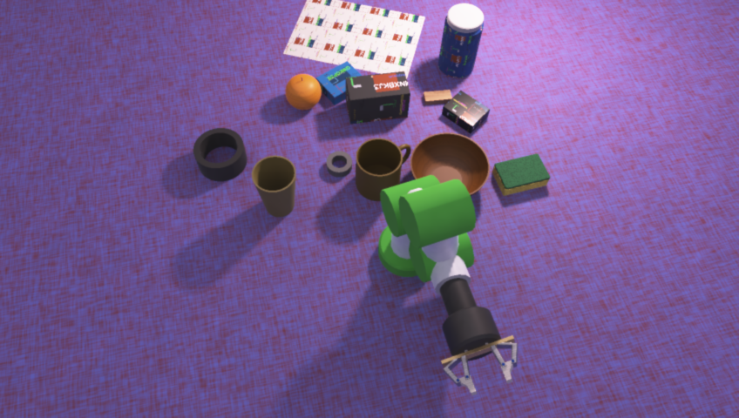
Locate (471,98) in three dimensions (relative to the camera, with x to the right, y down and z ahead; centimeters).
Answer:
(22.4, -24.2, 135.4)

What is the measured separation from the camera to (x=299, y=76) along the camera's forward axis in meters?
1.322

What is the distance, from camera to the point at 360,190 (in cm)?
124.3

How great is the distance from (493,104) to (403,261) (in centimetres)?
46.3

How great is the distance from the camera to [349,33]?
148.7 centimetres

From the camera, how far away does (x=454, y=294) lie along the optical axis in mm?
1004

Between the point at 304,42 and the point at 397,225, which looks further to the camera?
the point at 304,42

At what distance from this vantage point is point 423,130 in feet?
4.403

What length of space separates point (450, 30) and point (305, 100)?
1.126 feet

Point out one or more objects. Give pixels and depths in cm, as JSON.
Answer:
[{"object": "mug", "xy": [378, 163], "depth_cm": 128.3}, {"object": "cup", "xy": [275, 179], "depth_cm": 121.3}, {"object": "box", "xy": [377, 97], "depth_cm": 128.4}]

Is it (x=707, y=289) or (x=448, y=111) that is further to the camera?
(x=448, y=111)

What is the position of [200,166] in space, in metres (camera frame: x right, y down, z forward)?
(-0.341, -0.085, 1.244)

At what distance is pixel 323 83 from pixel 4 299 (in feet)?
2.480

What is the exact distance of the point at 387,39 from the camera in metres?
1.479

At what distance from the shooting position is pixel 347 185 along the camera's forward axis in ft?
4.147

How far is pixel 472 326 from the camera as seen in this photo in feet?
3.110

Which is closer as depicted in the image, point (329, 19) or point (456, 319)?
point (456, 319)

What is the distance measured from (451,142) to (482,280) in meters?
0.301
